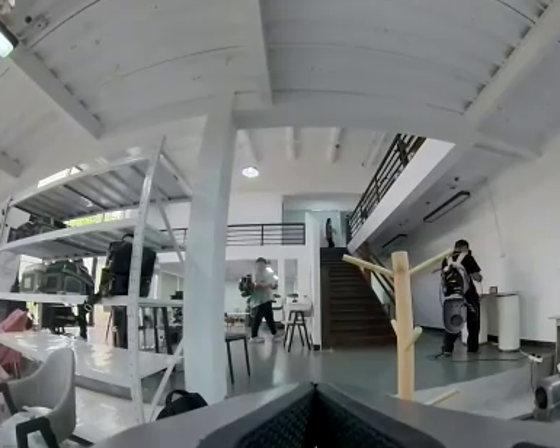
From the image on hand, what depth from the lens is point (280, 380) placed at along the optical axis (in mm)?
1742

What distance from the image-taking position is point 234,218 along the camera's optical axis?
19.683 feet

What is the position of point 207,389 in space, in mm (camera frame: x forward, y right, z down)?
(1190, -532, 1066)

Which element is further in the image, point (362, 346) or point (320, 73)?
point (362, 346)

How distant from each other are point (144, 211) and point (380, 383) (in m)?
2.130

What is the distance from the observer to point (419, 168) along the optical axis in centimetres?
268.2

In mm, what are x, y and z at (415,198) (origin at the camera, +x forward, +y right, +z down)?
(3113, 2094, -484)

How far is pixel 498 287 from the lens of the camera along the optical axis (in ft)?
7.385

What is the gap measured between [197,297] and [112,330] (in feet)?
4.857

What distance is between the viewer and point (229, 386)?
1.618 m

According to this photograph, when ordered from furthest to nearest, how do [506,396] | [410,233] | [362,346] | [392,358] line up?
[410,233], [362,346], [392,358], [506,396]

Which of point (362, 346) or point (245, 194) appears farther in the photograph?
point (245, 194)

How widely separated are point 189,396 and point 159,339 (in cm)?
165.5

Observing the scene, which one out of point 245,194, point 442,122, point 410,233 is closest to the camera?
point 442,122

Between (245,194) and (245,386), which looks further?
(245,194)

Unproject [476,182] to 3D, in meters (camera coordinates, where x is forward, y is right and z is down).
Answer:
(2.806, 3.116, -0.858)

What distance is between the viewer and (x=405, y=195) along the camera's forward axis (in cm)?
311.3

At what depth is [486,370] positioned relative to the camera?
46.36 inches

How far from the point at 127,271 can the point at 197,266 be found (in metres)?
0.495

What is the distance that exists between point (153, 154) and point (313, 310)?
2.879 m

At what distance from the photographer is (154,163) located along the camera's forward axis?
1.232m

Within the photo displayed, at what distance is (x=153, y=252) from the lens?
3.851ft

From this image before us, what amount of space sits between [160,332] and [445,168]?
3.936 m
